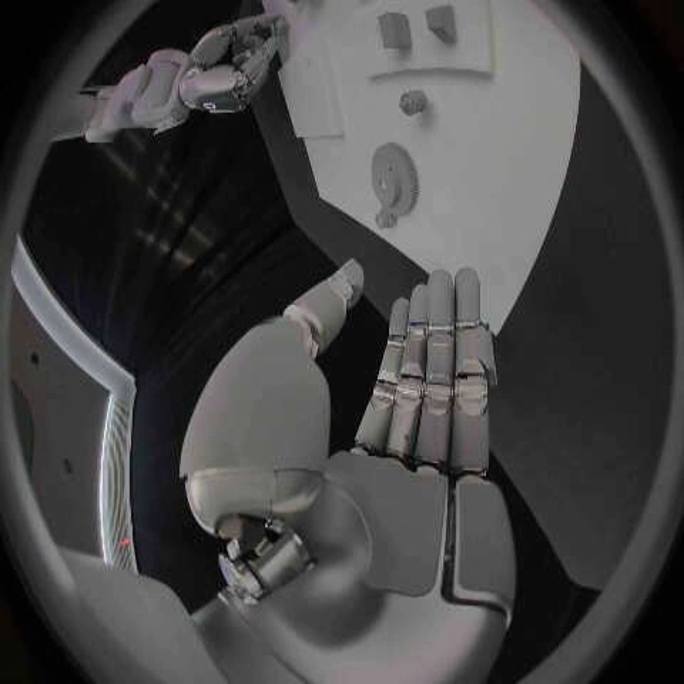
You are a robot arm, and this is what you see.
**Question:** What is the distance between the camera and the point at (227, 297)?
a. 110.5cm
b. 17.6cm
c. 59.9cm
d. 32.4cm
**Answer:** a

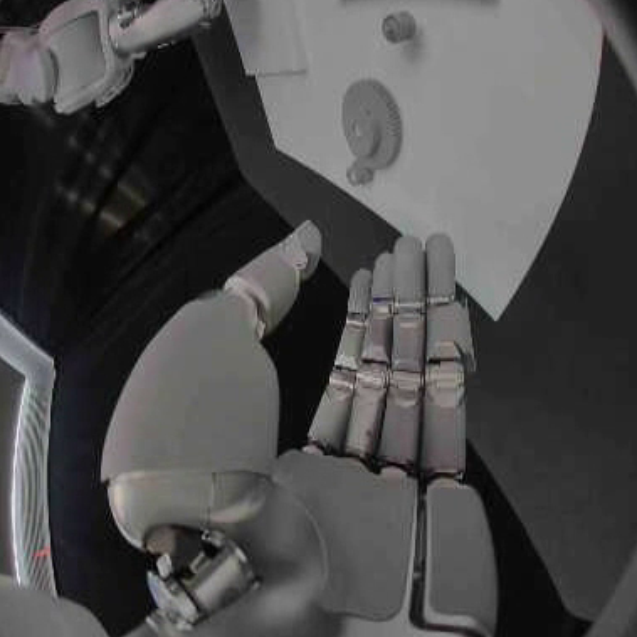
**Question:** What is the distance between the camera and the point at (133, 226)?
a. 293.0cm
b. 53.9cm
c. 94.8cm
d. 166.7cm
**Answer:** c

